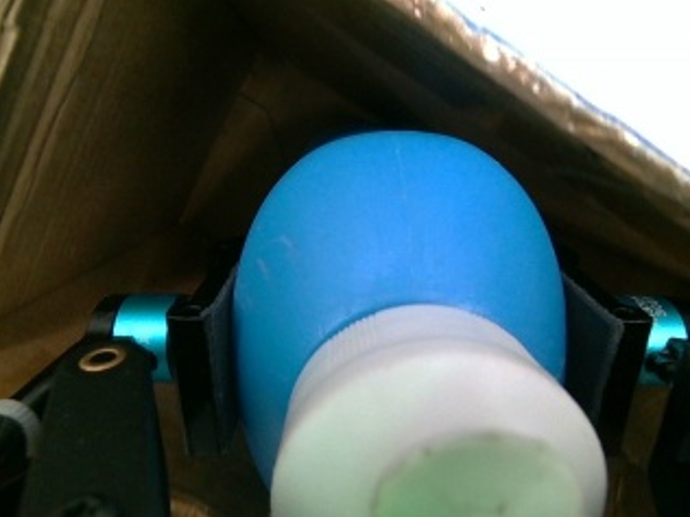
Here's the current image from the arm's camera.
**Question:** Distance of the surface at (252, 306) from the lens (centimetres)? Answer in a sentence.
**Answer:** From the lens, the surface at (252, 306) is about 8.3 cm away.

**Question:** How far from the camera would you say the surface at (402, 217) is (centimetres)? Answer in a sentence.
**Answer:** From the viewpoint of this photo, the surface at (402, 217) is 7.9 cm away.

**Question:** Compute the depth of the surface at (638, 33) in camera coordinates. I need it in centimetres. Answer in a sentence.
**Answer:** Measured from the camera, the surface at (638, 33) is 21.5 cm away.

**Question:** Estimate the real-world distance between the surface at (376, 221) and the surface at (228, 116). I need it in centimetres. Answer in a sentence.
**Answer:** The Euclidean distance from the surface at (376, 221) to the surface at (228, 116) measures 16.0 cm.

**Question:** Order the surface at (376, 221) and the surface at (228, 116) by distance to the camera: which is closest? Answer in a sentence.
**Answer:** Of the surface at (228, 116) and the surface at (376, 221), the one nearer the lens is the surface at (376, 221).

